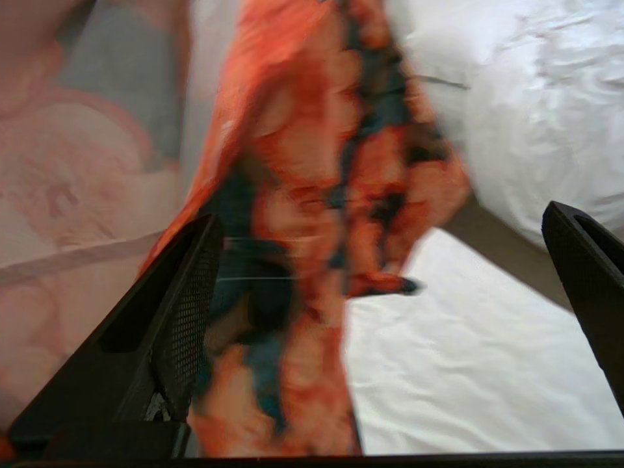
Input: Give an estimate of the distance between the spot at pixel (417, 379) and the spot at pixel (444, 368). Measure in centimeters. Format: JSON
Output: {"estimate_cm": 4.4}
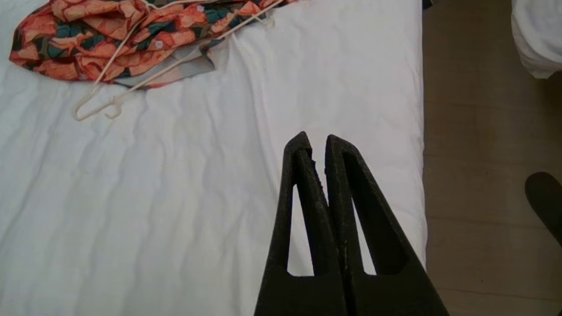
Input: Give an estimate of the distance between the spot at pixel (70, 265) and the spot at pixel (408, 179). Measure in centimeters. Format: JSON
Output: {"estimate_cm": 47.3}
